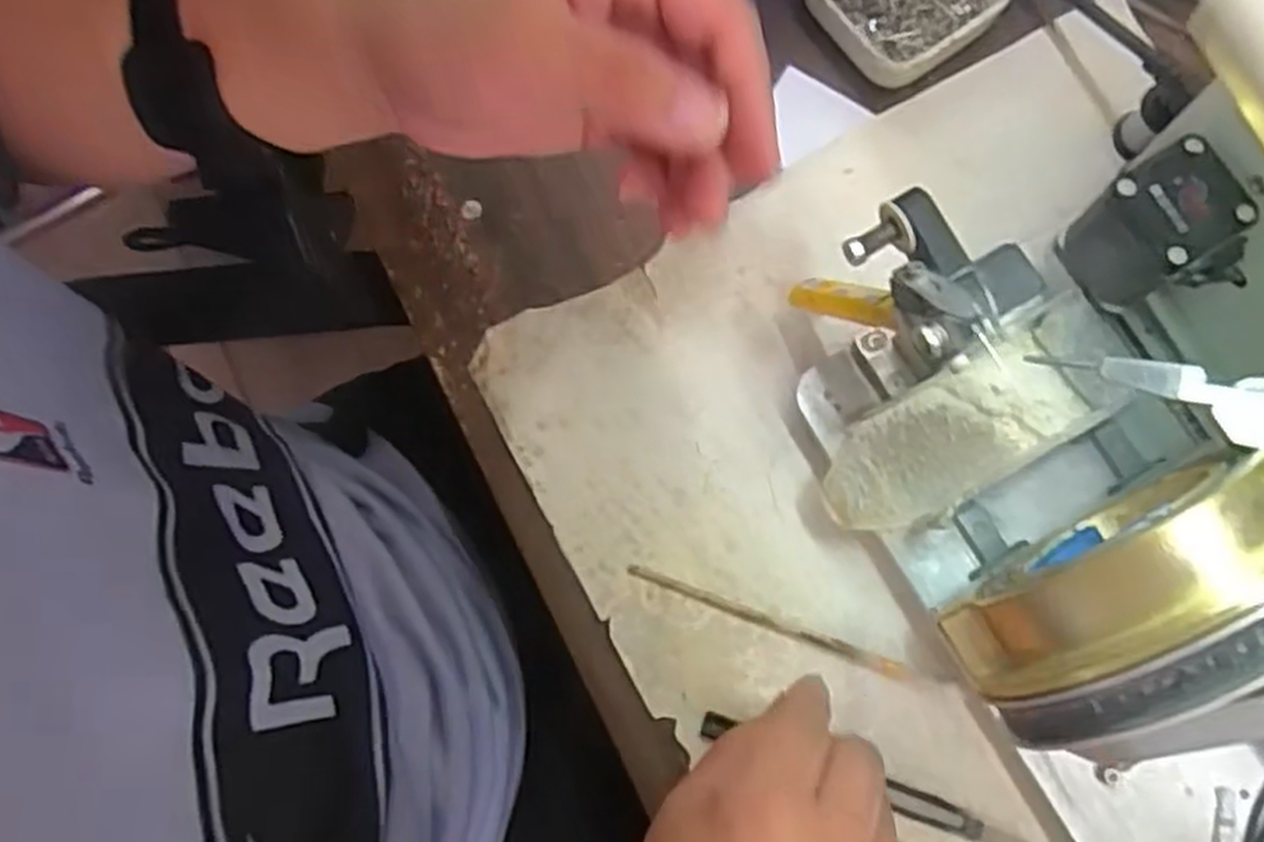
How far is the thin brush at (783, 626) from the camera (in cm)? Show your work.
Edges: (626, 569), (927, 682)
Physical size parallel to the image plane ≈ 14.5 cm
Size in the image = √((927 - 626)² + (682 - 569)²) = 322 px
Focal length ≈ 910 px
Depth = focal length · physical size / size in the image = 910 · 14.5 / 322 = 41.0 cm
